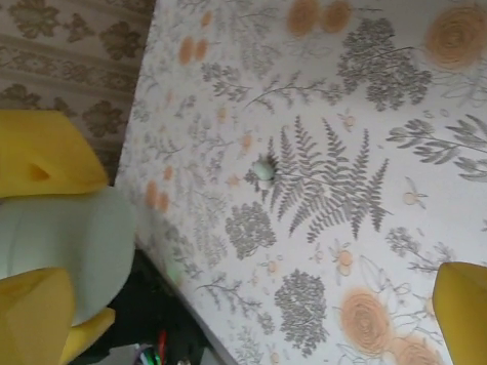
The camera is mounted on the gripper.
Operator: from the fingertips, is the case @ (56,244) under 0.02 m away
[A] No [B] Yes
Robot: A
